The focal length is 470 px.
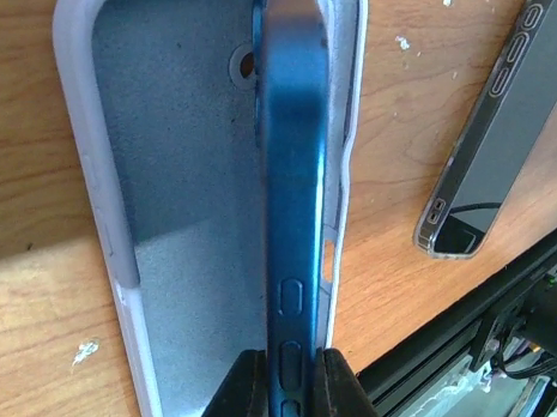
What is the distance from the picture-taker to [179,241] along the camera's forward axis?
0.392 feet

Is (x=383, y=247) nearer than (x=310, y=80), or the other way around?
(x=310, y=80)

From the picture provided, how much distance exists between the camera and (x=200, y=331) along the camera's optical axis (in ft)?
0.460

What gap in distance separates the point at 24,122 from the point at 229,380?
0.060m

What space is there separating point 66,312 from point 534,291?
431 millimetres

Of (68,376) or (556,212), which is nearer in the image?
(68,376)

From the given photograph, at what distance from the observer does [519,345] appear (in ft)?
1.537

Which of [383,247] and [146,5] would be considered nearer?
[146,5]

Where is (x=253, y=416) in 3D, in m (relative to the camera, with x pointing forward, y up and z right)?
(0.067, -0.030, -0.004)

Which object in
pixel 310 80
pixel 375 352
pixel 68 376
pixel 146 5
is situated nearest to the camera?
pixel 310 80

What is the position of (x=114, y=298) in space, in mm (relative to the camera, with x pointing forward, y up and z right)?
(116, -22, -41)

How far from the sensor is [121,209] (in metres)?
0.098

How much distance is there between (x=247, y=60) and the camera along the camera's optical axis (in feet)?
0.359

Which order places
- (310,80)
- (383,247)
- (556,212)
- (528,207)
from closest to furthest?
(310,80)
(383,247)
(528,207)
(556,212)

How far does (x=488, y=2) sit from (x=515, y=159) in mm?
96

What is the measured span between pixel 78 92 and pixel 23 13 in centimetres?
1.5

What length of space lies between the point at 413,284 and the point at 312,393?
0.192 meters

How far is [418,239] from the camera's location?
0.227 metres

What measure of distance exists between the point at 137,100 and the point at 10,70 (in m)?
0.023

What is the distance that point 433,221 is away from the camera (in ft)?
0.722

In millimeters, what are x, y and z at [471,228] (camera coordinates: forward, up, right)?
(249, -11, 103)

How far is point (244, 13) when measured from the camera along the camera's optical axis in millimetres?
104

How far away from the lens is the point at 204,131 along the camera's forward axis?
0.361 ft
